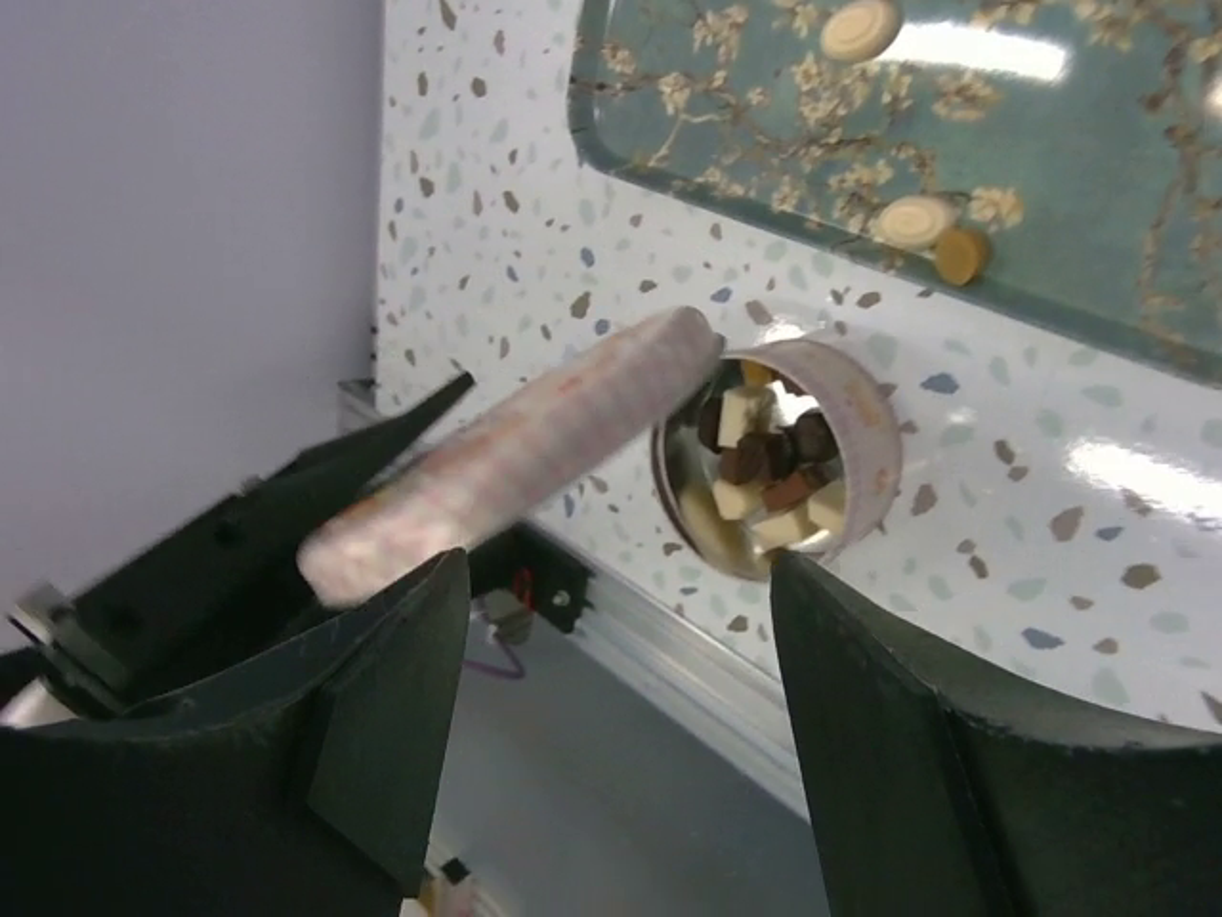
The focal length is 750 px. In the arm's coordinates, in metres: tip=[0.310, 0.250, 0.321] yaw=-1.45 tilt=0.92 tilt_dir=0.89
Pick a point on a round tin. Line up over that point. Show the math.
Round tin: pixel (869, 449)
Where the gripper would land: (1049, 385)
Gap right in the image ≈ -0.072 m
Gap up in the image ≈ -0.038 m
Image right, in the arm's axes = (cos(yaw), sin(yaw)) = (cos(-1.45), sin(-1.45)) = (0.121, -0.993)
Image up, in the arm's axes = (-sin(yaw), cos(yaw)) = (0.993, 0.121)
Move = gap right × image right + gap up × image up = -0.072 × (0.121, -0.993) + (-0.038) × (0.993, 0.121) = (-0.046, 0.067) m
Goal = tip + move = (0.310, 0.250) + (-0.046, 0.067) = (0.264, 0.317) m
Distance to move = √((-0.046)² + 0.067²) = 0.081 m
Lined up already (within 0.02 m)? 0.081 ≥ 0.02, so no
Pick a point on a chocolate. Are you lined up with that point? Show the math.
Chocolate: pixel (757, 465)
Where the gripper would land: (1049, 385)
Gap right in the image ≈ -0.140 m
Gap up in the image ≈ -0.058 m
Image right, in the arm's axes = (cos(yaw), sin(yaw)) = (cos(-1.45), sin(-1.45)) = (0.121, -0.993)
Image up, in the arm's axes = (-sin(yaw), cos(yaw)) = (0.993, 0.121)
Move = gap right × image right + gap up × image up = -0.140 × (0.121, -0.993) + (-0.058) × (0.993, 0.121) = (-0.075, 0.132) m
Goal = tip + move = (0.310, 0.250) + (-0.075, 0.132) = (0.235, 0.382) m
Distance to move = √((-0.075)² + 0.132²) = 0.152 m
Lined up (within 0.02 m)? 0.152 ≥ 0.02, so no
